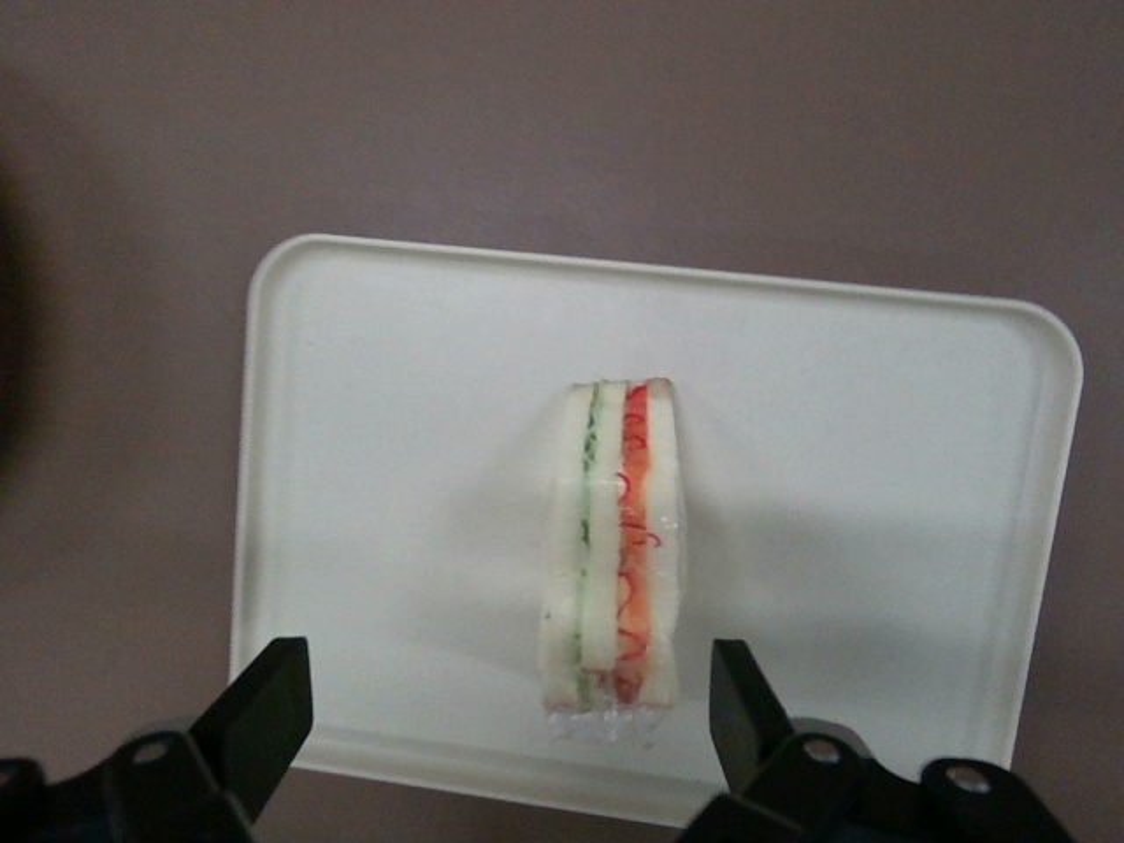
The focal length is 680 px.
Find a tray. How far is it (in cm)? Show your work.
Position in the image: (387, 441)
Edge pixels: (237, 505), (1043, 583)
Span in the image = sqrt((1043 - 237)^2 + (583 - 505)^2) = 810 px
Real span: about 38.3 cm
Depth = focal length * real span / span in the image = 680 * 38.3 / 810 = 32.2 cm
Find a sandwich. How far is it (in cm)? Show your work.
Position in the image: (610, 545)
Edge pixels: (603, 713), (627, 382)
Span in the image = sqrt((627 - 603)^2 + (713 - 382)^2) = 332 px
Real span: about 14.0 cm
Depth = focal length * real span / span in the image = 680 * 14.0 / 332 = 28.7 cm
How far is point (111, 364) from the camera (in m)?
0.341
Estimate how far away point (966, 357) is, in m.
0.300
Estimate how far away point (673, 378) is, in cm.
31.3
